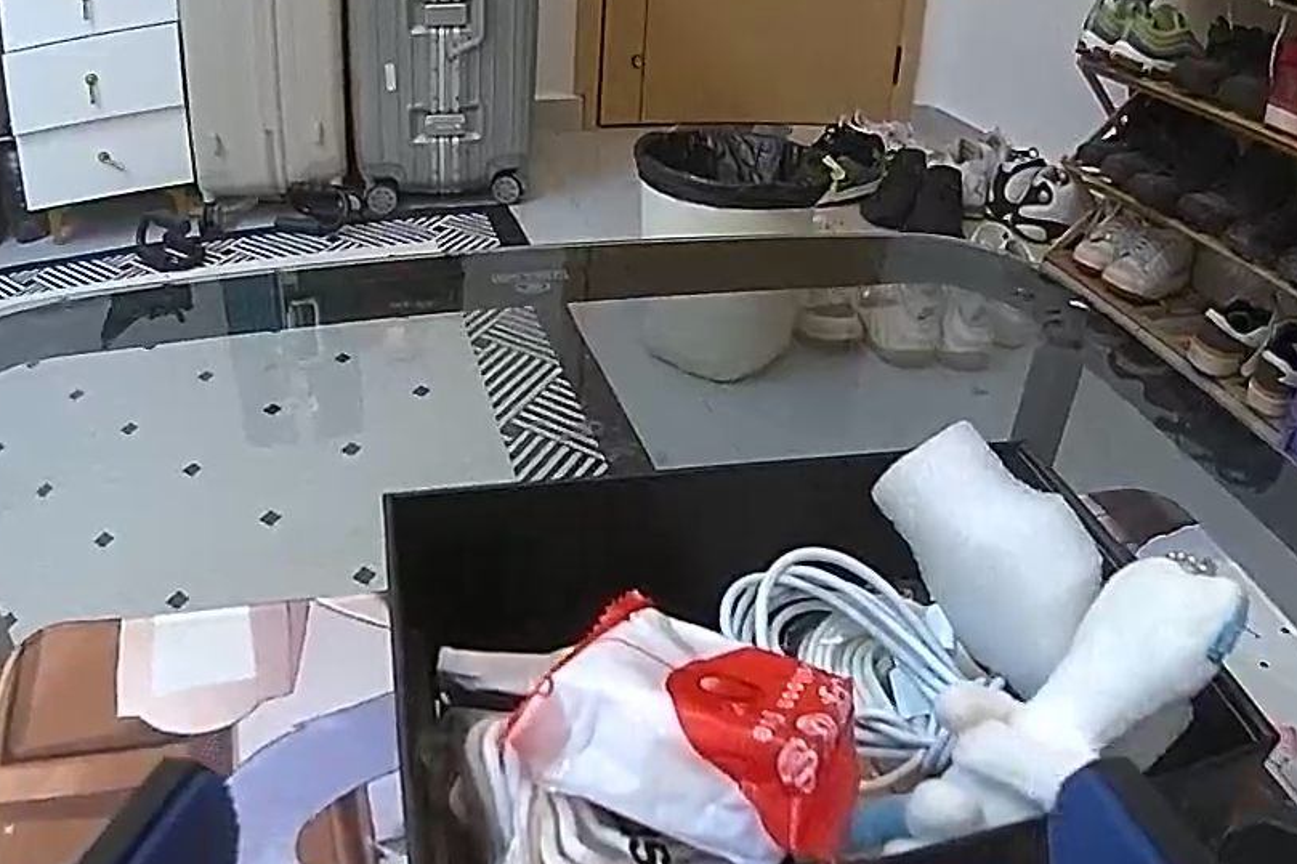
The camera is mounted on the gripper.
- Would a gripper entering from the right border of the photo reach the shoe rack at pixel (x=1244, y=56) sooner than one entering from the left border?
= yes
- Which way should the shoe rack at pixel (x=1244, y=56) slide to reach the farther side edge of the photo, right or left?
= left
